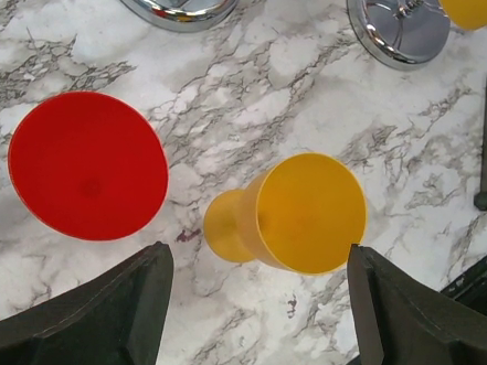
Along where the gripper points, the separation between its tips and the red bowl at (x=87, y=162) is 97 mm.
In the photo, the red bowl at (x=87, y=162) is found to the left of the gripper.
